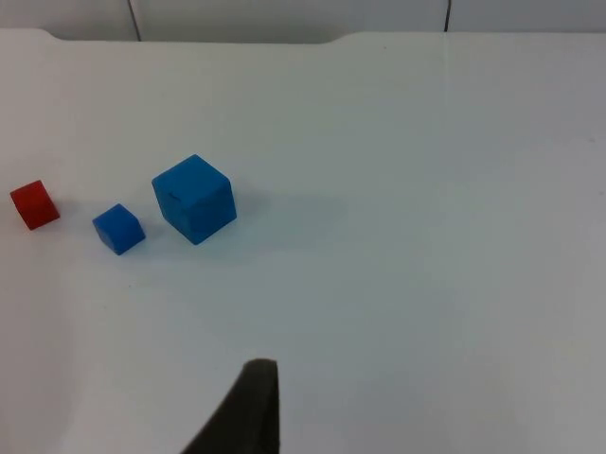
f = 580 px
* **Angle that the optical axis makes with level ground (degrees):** 47
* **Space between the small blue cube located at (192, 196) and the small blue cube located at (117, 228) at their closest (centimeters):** 2.1
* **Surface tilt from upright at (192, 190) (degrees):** 89
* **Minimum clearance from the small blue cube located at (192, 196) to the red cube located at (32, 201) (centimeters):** 9.9
